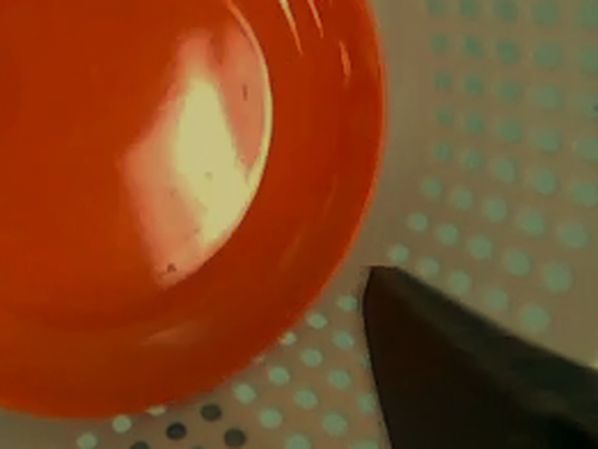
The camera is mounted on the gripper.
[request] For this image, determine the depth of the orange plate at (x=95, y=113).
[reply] Maybe 214 millimeters.
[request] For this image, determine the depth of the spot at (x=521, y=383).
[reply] Roughly 98 millimeters from the viewpoint.
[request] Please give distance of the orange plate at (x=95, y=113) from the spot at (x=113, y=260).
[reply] 38 millimeters or so.
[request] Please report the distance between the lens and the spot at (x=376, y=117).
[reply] Roughly 241 millimeters from the viewpoint.
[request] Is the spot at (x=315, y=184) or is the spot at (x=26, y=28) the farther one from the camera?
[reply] The spot at (x=315, y=184) sits farther back.
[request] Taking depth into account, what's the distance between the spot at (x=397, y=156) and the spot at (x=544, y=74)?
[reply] Approximately 57 millimeters.
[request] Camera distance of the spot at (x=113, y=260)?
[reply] The camera is 226 millimeters from the spot at (x=113, y=260).
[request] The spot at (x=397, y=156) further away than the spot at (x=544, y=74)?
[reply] Yes
